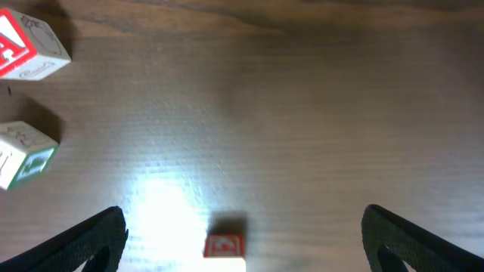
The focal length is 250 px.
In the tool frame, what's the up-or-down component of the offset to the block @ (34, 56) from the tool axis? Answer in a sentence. The block @ (34, 56) is 0.054 m up.
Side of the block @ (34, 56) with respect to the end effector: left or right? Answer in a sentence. For the block @ (34, 56), it's left.
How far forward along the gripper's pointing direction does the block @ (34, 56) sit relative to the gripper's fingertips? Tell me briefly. 0.073 m along the approach axis.
